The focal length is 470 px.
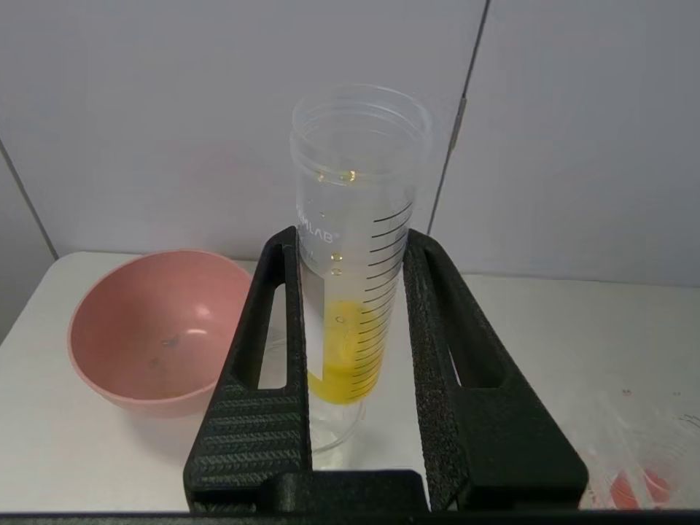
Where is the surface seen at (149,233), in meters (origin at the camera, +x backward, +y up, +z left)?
(-0.482, 0.030, 0.213)

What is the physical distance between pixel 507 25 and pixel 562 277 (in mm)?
298

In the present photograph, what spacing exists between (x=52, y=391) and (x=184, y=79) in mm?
290

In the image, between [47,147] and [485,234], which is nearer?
[47,147]

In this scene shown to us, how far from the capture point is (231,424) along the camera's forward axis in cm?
7.2

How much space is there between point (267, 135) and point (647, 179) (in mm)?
342

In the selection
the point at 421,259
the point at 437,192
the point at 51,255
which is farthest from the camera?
the point at 51,255

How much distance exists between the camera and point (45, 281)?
1.541 ft

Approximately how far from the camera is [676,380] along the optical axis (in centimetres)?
45.3

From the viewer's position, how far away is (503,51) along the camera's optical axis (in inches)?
13.90

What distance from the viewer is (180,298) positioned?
0.43 meters

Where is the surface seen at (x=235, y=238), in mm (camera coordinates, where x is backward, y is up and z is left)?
(-488, 26, 121)

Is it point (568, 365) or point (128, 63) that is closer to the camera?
point (128, 63)

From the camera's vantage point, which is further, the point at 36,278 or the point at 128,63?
the point at 36,278

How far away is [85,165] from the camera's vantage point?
41.6 centimetres

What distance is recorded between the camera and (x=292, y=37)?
341mm

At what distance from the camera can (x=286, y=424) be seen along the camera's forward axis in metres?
0.07

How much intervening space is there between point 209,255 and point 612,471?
14.72 inches

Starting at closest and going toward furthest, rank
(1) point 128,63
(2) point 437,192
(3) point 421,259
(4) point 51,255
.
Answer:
(3) point 421,259
(1) point 128,63
(2) point 437,192
(4) point 51,255

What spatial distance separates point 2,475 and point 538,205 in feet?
1.68

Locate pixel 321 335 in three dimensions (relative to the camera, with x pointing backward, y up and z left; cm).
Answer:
(-13.7, -2.1, 0.9)

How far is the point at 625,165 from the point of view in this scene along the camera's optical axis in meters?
0.43

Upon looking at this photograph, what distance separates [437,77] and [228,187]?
0.688 feet
